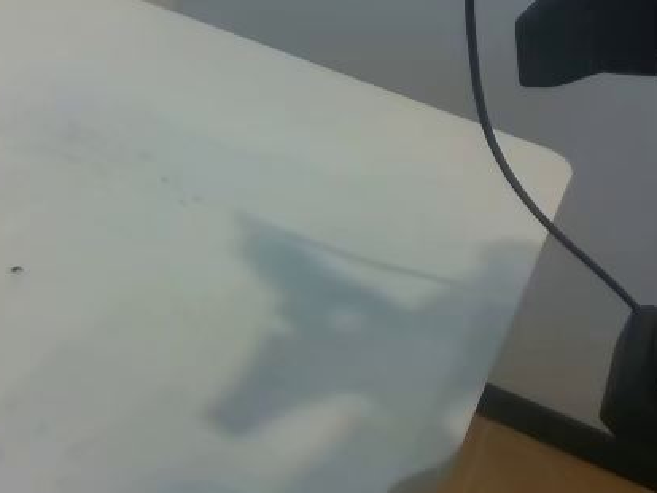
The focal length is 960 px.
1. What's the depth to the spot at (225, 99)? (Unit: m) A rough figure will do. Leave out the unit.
0.69
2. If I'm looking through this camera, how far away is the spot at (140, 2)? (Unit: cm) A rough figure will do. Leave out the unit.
81
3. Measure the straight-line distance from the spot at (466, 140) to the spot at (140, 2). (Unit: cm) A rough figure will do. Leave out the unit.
30
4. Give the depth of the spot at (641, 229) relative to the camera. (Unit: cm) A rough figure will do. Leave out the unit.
115
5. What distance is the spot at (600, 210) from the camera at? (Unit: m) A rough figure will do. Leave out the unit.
1.16
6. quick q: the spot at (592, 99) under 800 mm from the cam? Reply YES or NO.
NO
